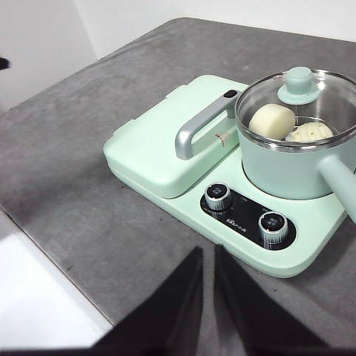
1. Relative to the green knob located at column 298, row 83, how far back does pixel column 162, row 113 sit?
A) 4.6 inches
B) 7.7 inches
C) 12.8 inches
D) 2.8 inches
B) 7.7 inches
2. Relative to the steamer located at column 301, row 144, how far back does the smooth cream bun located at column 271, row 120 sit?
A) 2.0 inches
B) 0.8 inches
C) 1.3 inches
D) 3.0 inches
D) 3.0 inches
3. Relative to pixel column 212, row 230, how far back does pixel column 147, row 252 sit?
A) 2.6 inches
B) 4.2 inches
A) 2.6 inches
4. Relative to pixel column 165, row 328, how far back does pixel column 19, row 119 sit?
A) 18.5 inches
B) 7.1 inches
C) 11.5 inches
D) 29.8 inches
D) 29.8 inches
